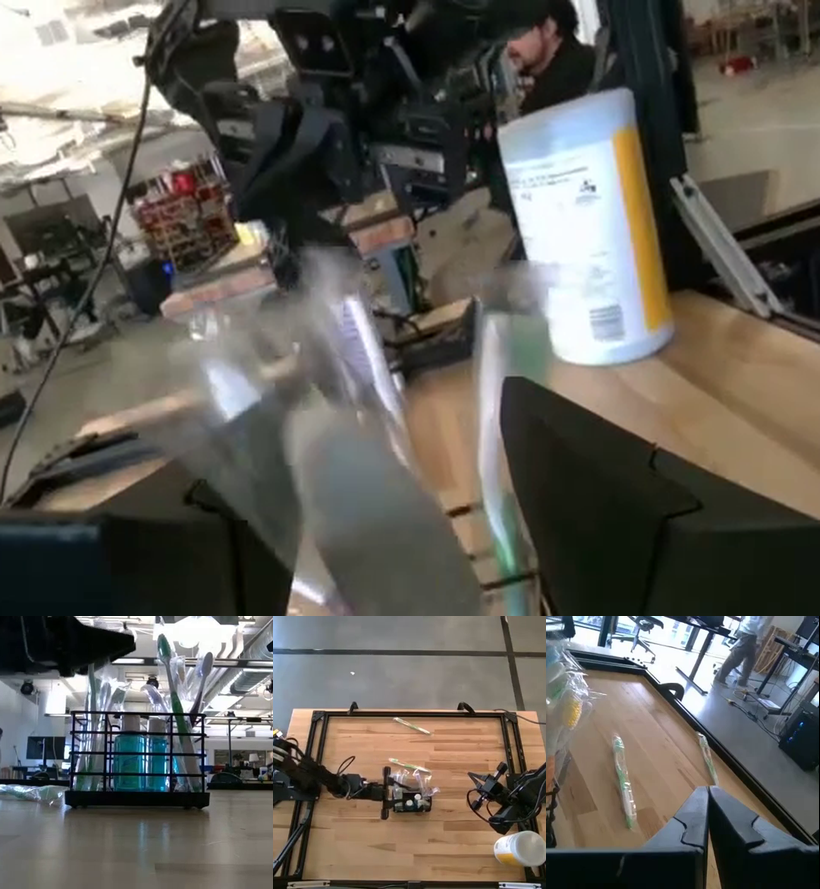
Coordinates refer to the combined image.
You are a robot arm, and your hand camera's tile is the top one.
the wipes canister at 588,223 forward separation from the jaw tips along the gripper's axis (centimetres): 33.5
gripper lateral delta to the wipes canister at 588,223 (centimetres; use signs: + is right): 16.7
